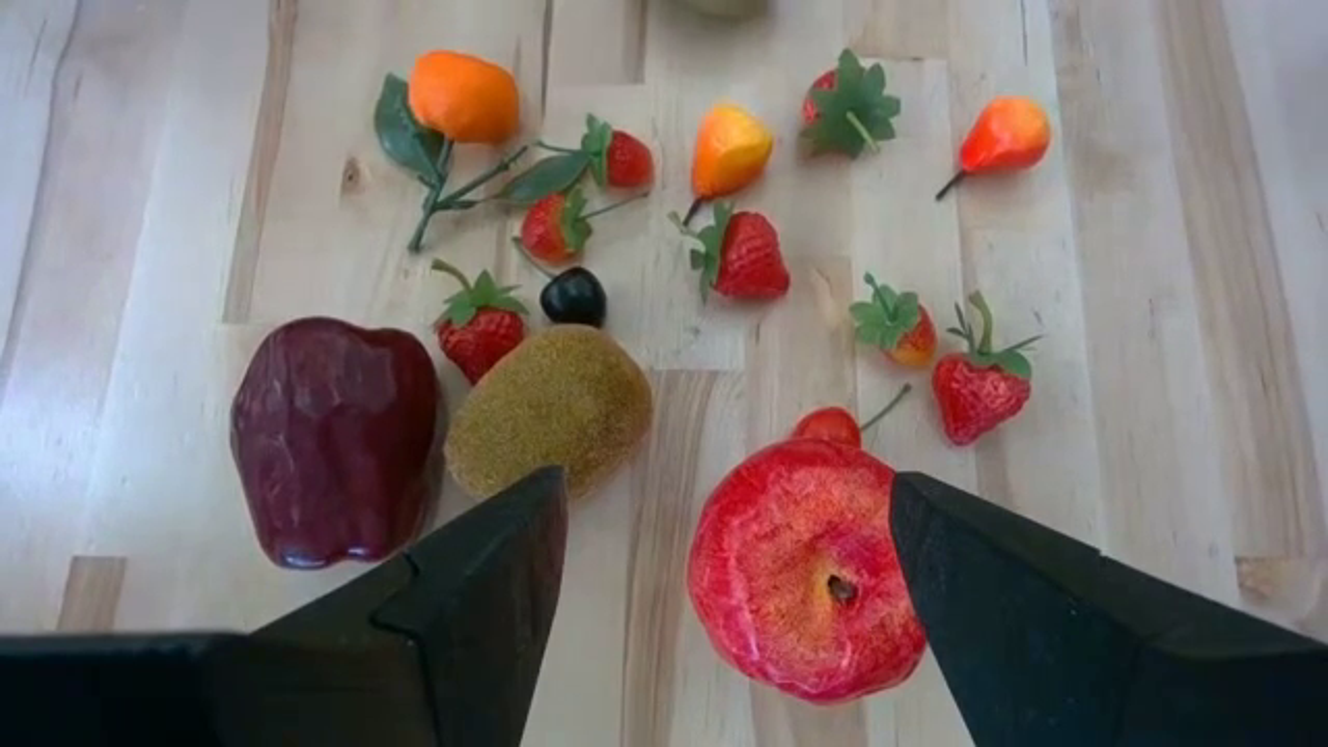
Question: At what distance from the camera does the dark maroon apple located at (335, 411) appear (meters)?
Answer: 0.208

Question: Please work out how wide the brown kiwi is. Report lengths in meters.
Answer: 0.066

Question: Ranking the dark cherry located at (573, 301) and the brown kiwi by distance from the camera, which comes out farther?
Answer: dark cherry

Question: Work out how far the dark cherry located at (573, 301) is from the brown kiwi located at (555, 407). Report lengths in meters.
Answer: 0.057

